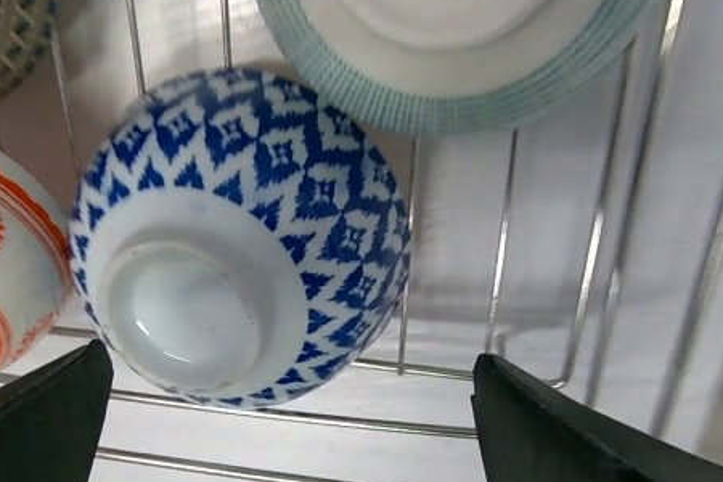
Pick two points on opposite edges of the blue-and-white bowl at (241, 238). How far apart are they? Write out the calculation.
Actual size: about 9.9 cm
Opposite edges: (122, 124), (356, 358)
Size in the image = sqrt((356 - 122)^2 + (358 - 124)^2) = 331 px
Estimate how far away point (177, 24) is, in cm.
22.0
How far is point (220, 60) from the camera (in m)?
0.222
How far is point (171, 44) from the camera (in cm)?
22.3
